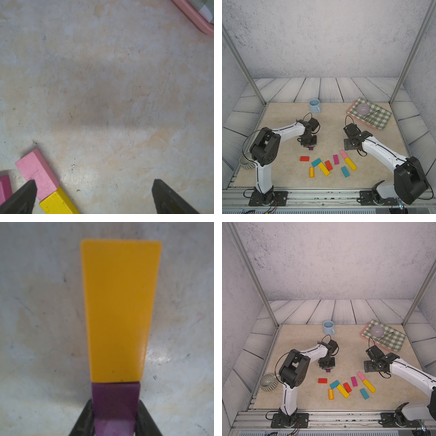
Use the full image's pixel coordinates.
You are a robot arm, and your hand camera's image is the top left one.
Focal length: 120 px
Measured from the fingertips, the pink block seen at [38, 174] is 10.3 centimeters away.
